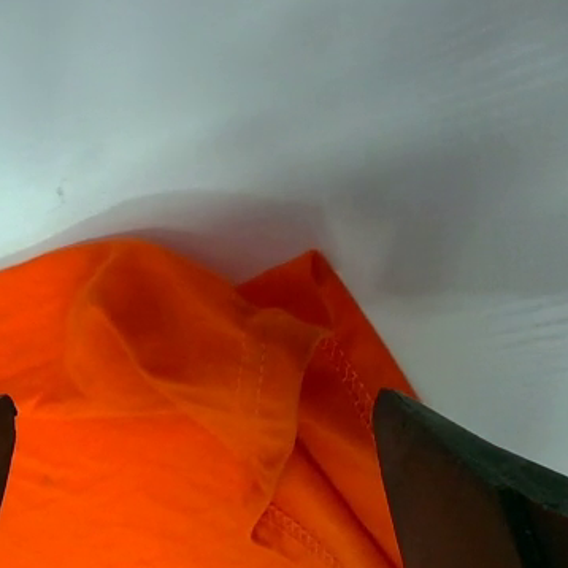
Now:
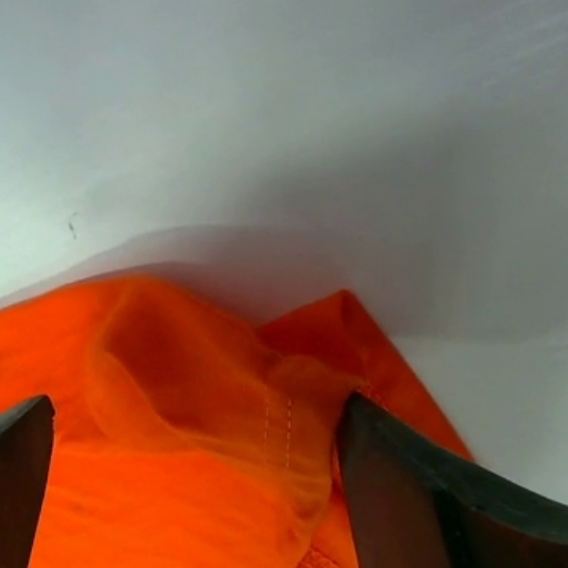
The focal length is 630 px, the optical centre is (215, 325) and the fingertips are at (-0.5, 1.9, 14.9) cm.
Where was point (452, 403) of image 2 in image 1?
[408, 357]
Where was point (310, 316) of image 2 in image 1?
[283, 274]
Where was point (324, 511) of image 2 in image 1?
[288, 461]
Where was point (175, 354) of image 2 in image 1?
[158, 309]
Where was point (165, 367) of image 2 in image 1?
[148, 321]
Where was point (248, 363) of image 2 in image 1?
[226, 316]
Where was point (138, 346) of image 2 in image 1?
[123, 301]
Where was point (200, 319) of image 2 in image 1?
[183, 278]
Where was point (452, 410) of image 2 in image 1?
[408, 363]
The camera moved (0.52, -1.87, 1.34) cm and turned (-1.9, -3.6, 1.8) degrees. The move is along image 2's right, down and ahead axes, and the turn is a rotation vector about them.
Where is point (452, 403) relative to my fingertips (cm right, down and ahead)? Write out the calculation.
Match in image 1: (408, 357)
Lens distortion: small
With the camera's turn undone = (408, 357) rotated by (1.9, 3.6, -1.8) degrees = (453, 330)
Parallax in y = 330 - 403 = -73 px
Pixels from centre = 330 - 325 = 5 px
Depth = (focal length · move down - pixels from centre · move ahead) / parallax = (630 · (-1.87) - 5 · 1.34) / (-73) = (-1178.1 - 6.7) / (-73) = -1184.8 / (-73) = 16.2 cm
Right of the camera = (x - centre x) · depth / focal length = (452 - 215) · 16.2 / 630 = 6.1 cm
Down from the camera = (y - centre y) · depth / focal length = (403 - 325) · 16.2 / 630 = 2.0 cm
From the fingertips = (right, down, depth) - fingertips = (6.1, 2.0, 16.2) - (-0.5, 1.9, 14.9) = (6.6, 0.1, 1.3) cm
Between the fingers? no
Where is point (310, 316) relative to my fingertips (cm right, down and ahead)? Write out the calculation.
Match in image 1: (283, 274)
Lens distortion: small
With the camera's turn undone = (283, 274) rotated by (1.9, 3.6, -1.8) degrees = (322, 250)
Parallax in y = 250 - 316 = -66 px
Pixels from centre = 250 - 325 = -75 px
Depth = (focal length · move down - pixels from centre · move ahead) / parallax = (630 · (-1.87) - (-75) · 1.34) / (-66) = (-1178.1 - (-100.5)) / (-66) = -1077.6 / (-66) = 16.3 cm
Right of the camera = (x - centre x) · depth / focal length = (310 - 215) · 16.3 / 630 = 2.5 cm
Down from the camera = (y - centre y) · depth / focal length = (316 - 325) · 16.3 / 630 = -0.2 cm
From the fingertips = (right, down, depth) - fingertips = (2.5, -0.2, 16.3) - (-0.5, 1.9, 14.9) = (3.0, -2.1, 1.4) cm
Between the fingers? no
